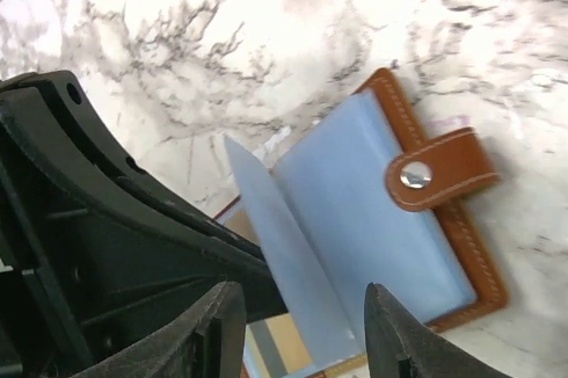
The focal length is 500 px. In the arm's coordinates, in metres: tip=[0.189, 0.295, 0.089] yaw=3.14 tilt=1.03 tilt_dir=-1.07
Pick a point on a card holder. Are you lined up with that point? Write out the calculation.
Card holder: pixel (349, 229)
Where the gripper would land, going straight down: (405, 276)
Gap right in the picture ≈ -0.025 m
Gap up in the picture ≈ 0.019 m
Picture right, in the arm's axes = (cos(yaw), sin(yaw)) = (cos(3.14), sin(3.14)) = (-1.000, 0.002)
Picture up, in the arm's axes = (-sin(yaw), cos(yaw)) = (-0.002, -1.000)
Move = gap right * picture right + gap up * picture up = -0.025 * (-1.000, 0.002) + 0.019 * (-0.002, -1.000) = (0.025, -0.019) m
New position = tip + move = (0.189, 0.295) + (0.025, -0.019) = (0.214, 0.276) m
Distance to move = sqrt(0.025^2 + (-0.019)^2) = 0.031 m
Lined up (within 0.02 m)? 0.031 >= 0.02, so no
